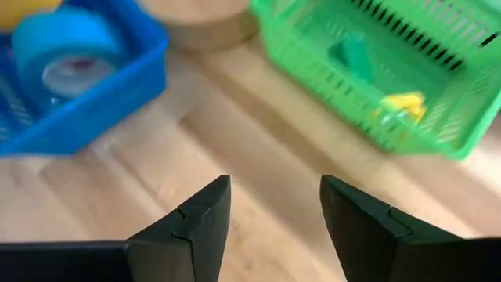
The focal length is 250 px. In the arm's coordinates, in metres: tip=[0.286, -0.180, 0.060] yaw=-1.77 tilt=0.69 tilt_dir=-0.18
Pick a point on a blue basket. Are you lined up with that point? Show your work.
Blue basket: at (56, 132)
Going straight down, the gripper lands at: (270, 201)
Offset right in the picture ≈ -0.124 m
Offset up in the picture ≈ 0.032 m
Picture right, in the arm's axes = (cos(yaw), sin(yaw)) = (cos(-1.77), sin(-1.77)) = (-0.198, -0.980)
Picture up, in the arm's axes = (-sin(yaw), cos(yaw)) = (0.980, -0.198)
Move = offset right * picture right + offset up * picture up = -0.124 * (-0.198, -0.980) + 0.032 * (0.980, -0.198) = (0.056, 0.115) m
New position = tip + move = (0.286, -0.180) + (0.056, 0.115) = (0.342, -0.065) m
Length of the move = sqrt(0.056^2 + 0.115^2) = 0.128 m
Lined up (within 0.02 m)? 0.128 >= 0.02, so no
